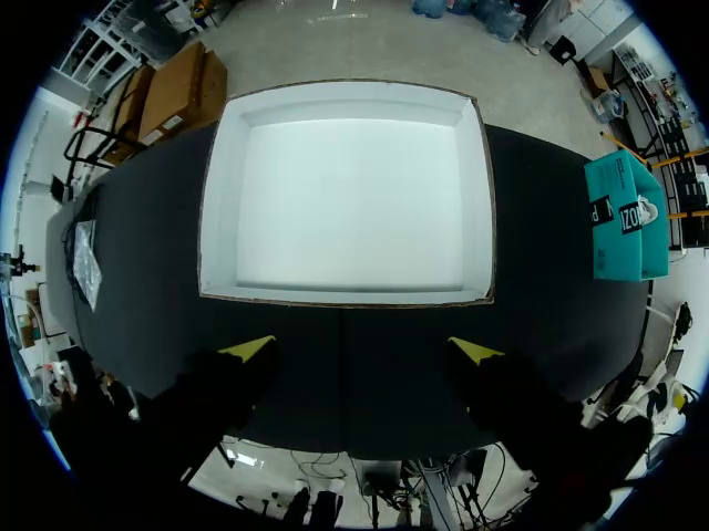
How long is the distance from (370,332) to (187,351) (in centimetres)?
38.2

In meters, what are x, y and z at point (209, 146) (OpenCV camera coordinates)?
(-0.293, -0.224, 0.349)

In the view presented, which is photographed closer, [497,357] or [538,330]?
[497,357]

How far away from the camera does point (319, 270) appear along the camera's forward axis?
35.0 cm

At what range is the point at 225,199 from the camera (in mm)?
302

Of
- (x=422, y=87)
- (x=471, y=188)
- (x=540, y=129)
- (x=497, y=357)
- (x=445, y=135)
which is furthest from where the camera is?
(x=540, y=129)

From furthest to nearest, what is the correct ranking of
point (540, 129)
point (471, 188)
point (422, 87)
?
point (540, 129), point (471, 188), point (422, 87)

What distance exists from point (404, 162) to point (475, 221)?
14.6 cm

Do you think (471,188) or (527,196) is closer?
(471,188)

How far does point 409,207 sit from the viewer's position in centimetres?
34.7

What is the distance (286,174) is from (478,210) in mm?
295

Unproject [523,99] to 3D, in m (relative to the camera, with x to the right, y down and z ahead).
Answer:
(1.194, -1.176, 1.061)

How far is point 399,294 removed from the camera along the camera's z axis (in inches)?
11.66

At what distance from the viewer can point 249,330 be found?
0.358m

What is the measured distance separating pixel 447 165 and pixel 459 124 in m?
0.078

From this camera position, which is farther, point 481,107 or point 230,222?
point 481,107

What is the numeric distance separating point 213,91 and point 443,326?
1649 mm

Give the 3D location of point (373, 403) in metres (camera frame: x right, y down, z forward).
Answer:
(0.026, 0.253, 0.359)

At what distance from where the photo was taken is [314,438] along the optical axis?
0.363m

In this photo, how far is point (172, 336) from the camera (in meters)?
0.361

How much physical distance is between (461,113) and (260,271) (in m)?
0.412

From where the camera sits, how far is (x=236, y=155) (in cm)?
31.5

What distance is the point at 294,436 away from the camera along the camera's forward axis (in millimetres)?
364
